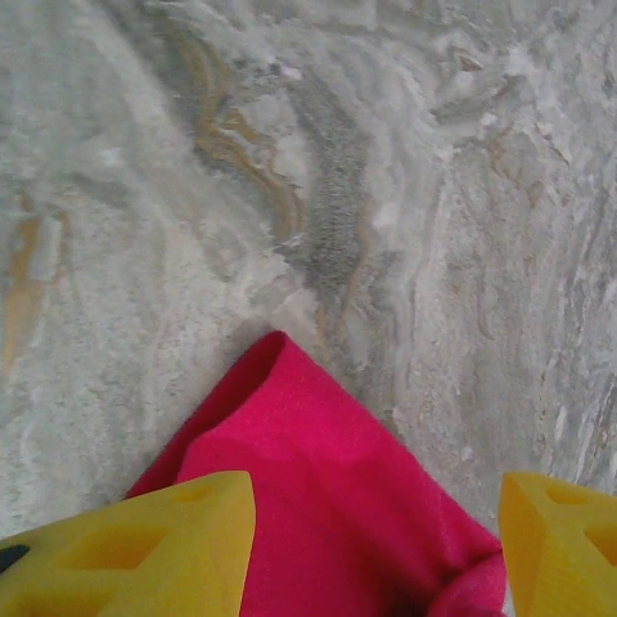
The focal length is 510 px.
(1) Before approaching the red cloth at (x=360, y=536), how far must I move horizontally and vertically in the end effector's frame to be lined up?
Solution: The alignment correction needed for the red cloth at (x=360, y=536) in gripper coordinates is 0.007 meters left and 0.153 meters down.
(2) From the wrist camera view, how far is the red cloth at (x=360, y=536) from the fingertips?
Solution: The red cloth at (x=360, y=536) sits 0.195 meters from the gripper's fingertips.
